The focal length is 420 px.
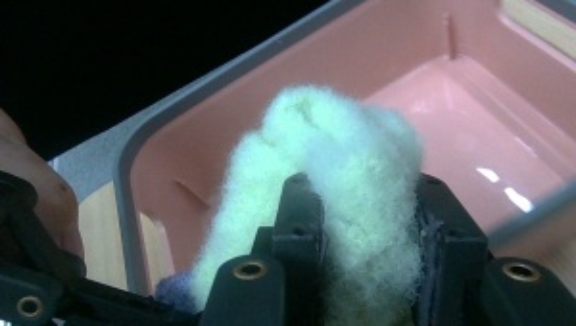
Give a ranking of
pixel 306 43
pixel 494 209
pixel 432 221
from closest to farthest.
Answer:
pixel 432 221 → pixel 494 209 → pixel 306 43

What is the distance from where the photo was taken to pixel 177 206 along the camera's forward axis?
1.013 feet

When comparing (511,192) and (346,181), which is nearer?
(346,181)

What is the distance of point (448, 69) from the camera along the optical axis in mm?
318

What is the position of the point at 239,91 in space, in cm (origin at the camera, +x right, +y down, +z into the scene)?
(-3.3, -4.9, 29.6)

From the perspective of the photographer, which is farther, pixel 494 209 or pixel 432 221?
pixel 494 209

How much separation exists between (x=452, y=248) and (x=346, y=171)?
0.081ft

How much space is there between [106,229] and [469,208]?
0.301 metres

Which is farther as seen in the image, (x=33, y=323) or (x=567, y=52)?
(x=567, y=52)

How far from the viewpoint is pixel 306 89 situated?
0.094 m

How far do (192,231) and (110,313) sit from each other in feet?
0.740

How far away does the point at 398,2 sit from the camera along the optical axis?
28.9 cm

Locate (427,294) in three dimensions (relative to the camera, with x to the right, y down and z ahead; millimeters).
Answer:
(27, 25, 76)

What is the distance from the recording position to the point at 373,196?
0.269ft

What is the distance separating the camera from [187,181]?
0.321 metres

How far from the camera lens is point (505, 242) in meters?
0.156

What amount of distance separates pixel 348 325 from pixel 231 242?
0.031 m

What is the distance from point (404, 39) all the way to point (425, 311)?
0.885ft

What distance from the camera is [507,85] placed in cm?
28.5

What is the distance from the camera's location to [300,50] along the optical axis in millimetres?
291

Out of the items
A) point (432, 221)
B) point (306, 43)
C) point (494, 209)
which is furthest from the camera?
point (306, 43)

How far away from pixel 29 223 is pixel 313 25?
0.227 meters

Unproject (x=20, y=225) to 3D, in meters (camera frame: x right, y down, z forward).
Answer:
(-0.059, 0.014, 0.096)
